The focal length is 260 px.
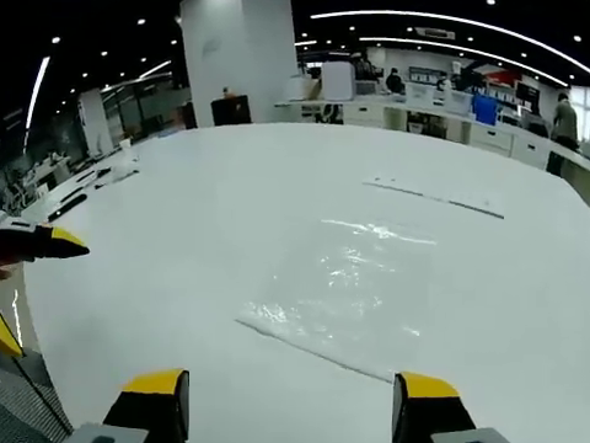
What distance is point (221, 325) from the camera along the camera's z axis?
0.230m

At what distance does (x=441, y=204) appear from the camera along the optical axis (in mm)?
409

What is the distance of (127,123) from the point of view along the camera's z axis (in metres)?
4.301

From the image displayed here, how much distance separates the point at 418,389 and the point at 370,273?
0.207 metres

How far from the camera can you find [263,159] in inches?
26.99

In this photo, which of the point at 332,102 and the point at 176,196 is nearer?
the point at 176,196

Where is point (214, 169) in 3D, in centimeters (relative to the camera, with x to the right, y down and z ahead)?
(-21.2, -14.2, 65.8)

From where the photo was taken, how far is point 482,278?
24.9cm

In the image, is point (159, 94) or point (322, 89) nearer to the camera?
point (322, 89)

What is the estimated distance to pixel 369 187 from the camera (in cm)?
48.0

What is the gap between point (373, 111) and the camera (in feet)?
6.651

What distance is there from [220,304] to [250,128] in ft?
3.484

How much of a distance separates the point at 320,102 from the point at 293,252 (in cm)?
218.3

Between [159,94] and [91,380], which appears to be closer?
[91,380]

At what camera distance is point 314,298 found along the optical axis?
0.254 meters

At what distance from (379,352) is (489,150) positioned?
2286 mm

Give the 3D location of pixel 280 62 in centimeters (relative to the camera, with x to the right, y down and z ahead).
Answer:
(-14.3, -176.6, 247.1)

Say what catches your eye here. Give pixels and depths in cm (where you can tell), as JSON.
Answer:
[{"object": "flat clear plastic resealable bag", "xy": [353, 291]}, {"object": "white table", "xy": [200, 217], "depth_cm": 43.0}]
